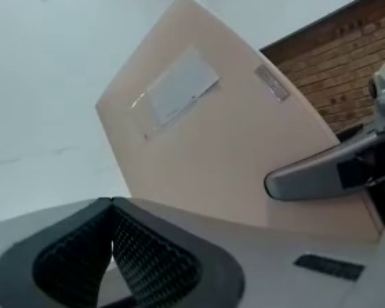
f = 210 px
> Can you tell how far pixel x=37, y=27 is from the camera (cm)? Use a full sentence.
The depth of pixel x=37, y=27 is 80.1 centimeters.
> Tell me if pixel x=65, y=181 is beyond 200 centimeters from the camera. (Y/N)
N.
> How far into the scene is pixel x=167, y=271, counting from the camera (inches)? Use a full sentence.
The depth of pixel x=167, y=271 is 3.1 inches.
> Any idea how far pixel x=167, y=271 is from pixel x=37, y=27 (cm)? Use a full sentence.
From pixel x=167, y=271 to pixel x=37, y=27 it is 133.4 centimeters.
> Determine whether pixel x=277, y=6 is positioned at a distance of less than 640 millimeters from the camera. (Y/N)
N.
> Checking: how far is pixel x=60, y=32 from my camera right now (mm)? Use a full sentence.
Relative to the camera, pixel x=60, y=32 sits at a depth of 893 millimeters.
